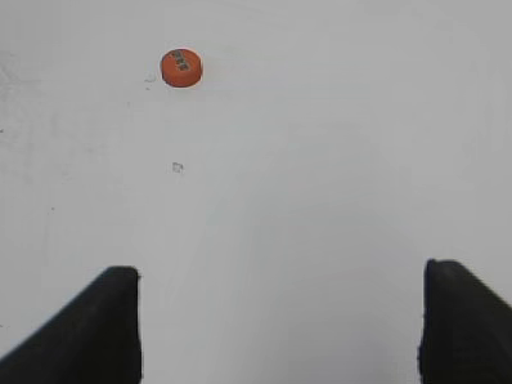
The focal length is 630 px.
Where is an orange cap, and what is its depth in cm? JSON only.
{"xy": [180, 66], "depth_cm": 44.7}
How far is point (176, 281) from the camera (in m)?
0.361
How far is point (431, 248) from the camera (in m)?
0.383
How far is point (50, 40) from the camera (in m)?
0.475
